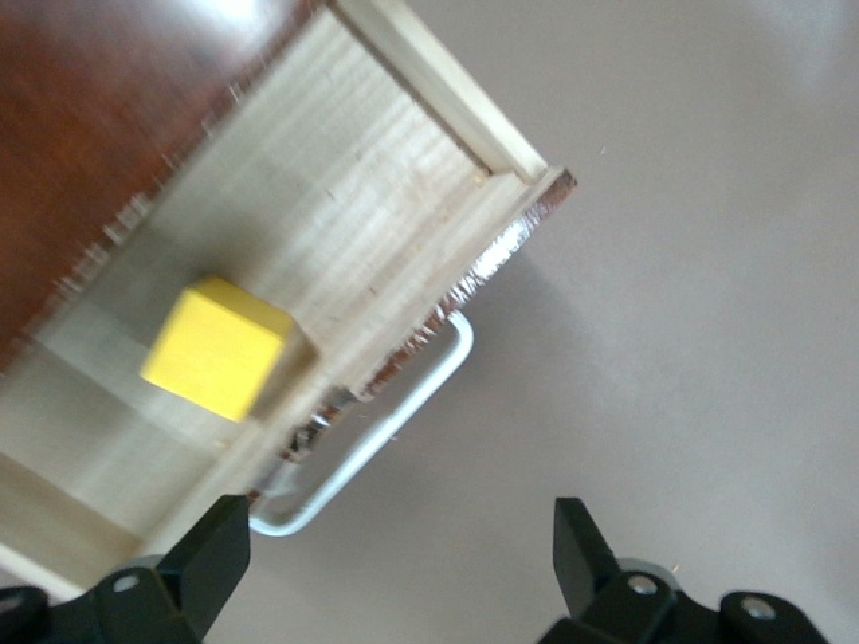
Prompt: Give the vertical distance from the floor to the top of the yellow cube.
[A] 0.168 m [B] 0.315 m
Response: [A] 0.168 m

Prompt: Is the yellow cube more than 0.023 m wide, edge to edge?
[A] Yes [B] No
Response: [A] Yes

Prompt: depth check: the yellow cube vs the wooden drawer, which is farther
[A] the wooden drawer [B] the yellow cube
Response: [A] the wooden drawer

